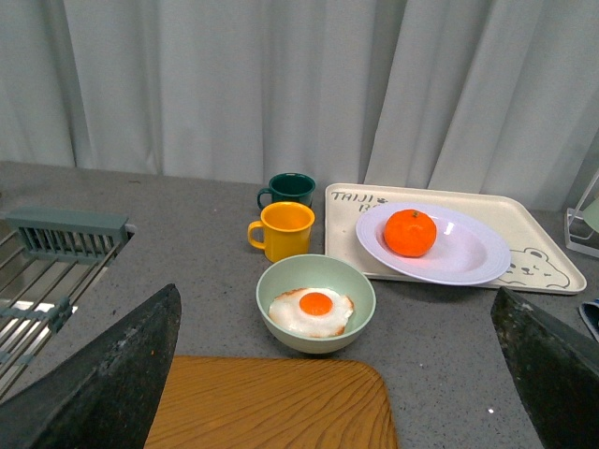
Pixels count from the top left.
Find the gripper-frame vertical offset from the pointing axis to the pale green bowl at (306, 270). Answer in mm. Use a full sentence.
The up/down offset of the pale green bowl at (306, 270) from the tool axis, in the gripper frame, is 217 millimetres down.
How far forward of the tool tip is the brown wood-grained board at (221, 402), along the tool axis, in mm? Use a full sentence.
In the gripper's forward direction, the gap from the tips to the brown wood-grained board at (221, 402) measures 144 millimetres.
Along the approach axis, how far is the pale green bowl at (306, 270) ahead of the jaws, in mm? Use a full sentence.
For the fingertips to be even with the pale green bowl at (306, 270), the arm must advance 309 millimetres.
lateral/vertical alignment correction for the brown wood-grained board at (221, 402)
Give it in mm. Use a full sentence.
For a straight-on approach to the brown wood-grained board at (221, 402), shift the end effector 83 millimetres to the left and 251 millimetres down.
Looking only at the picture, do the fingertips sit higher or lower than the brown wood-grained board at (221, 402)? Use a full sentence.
In the picture, the fingertips appear higher than the brown wood-grained board at (221, 402).
